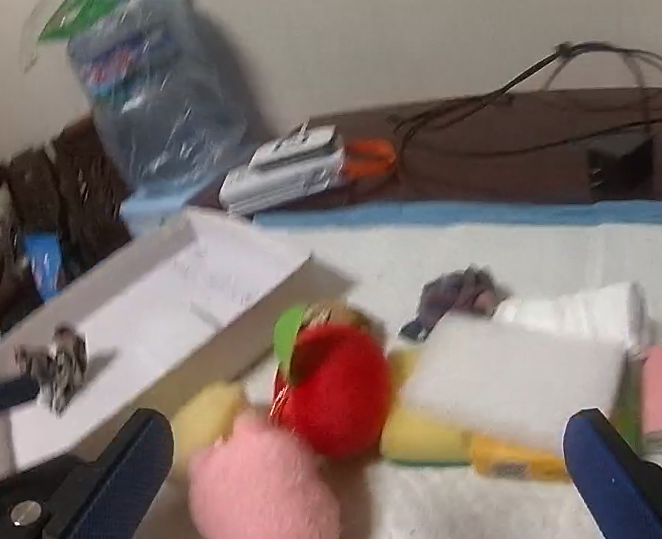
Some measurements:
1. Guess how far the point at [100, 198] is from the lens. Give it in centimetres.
Close to 131.6 cm.
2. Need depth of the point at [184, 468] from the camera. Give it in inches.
Looks like 8.2 in.
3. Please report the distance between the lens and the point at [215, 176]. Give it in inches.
The depth is 34.2 in.
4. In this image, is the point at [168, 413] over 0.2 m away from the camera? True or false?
True.
